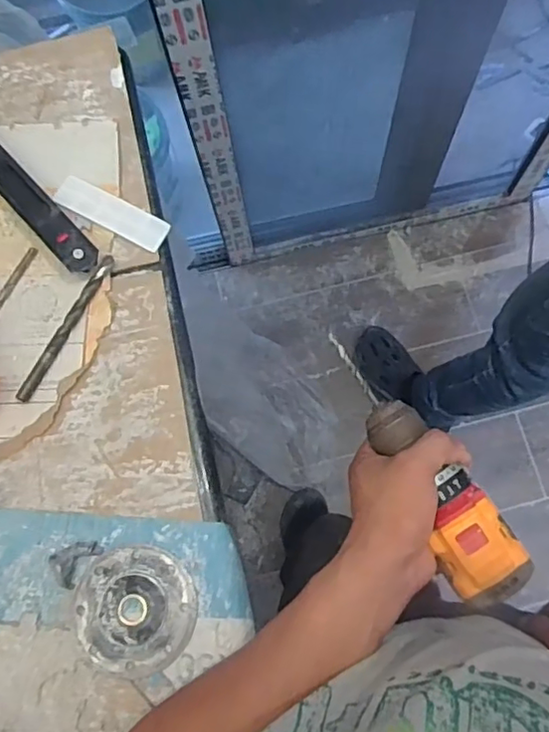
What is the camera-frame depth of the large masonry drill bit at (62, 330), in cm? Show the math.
Edge pixels: (111, 256), (20, 401)
Physical span across the view ~ 13.4 cm
Apparent span = sqrt((111 - 20)**2 + (401 - 256)**2) = 171 px
Focal length ~ 590 px
Distance = focal length * physical span / apparent span = 590 * 13.4 / 171 = 46.2 cm
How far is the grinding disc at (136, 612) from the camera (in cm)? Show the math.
Edge pixels: (136, 546), (136, 679)
Physical span across the view ~ 9.3 cm
Apparent span = 679 - 546 = 133 px
Distance = focal length * physical span / apparent span = 590 * 9.3 / 133 = 41.3 cm
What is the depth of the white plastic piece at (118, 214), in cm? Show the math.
Edge pixels: (59, 185), (164, 240)
Physical span across the view ~ 9.8 cm
Apparent span = sqrt((164 - 59)**2 + (240 - 185)**2) = 119 px
Distance = focal length * physical span / apparent span = 590 * 9.8 / 119 = 48.6 cm
